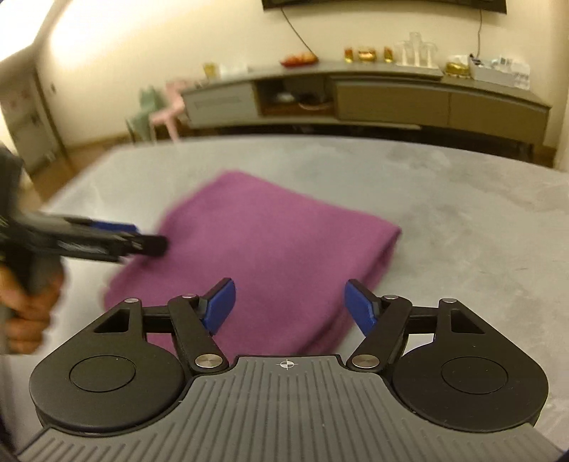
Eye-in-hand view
lens-to-spot at pixel (241, 166) distance:
430 millimetres
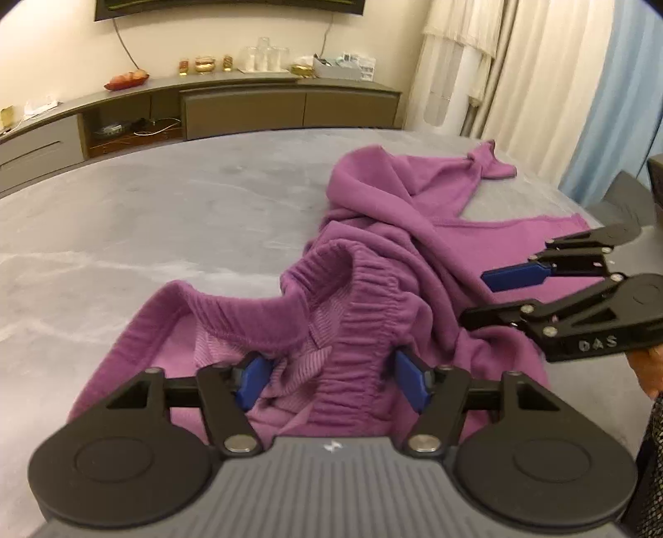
lens-to-spot at pixel (267, 401) distance:
154 millimetres
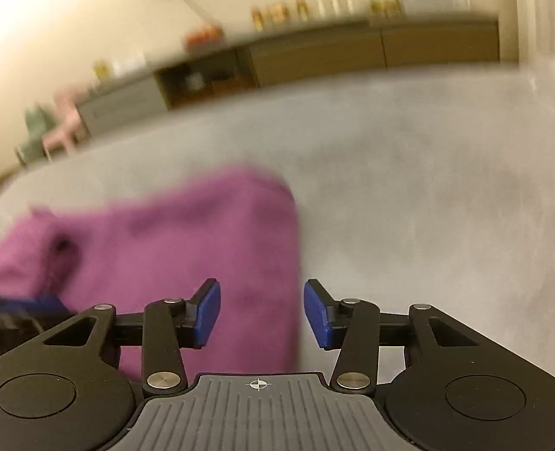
lens-to-spot at pixel (535, 175) distance:
234 millimetres
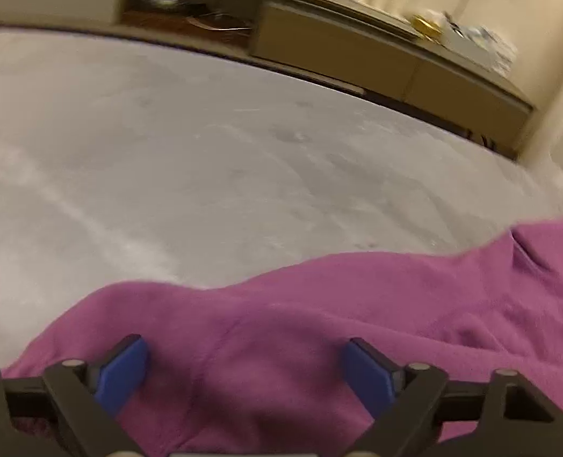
lens-to-spot at pixel (513, 36) distance:
1479 millimetres
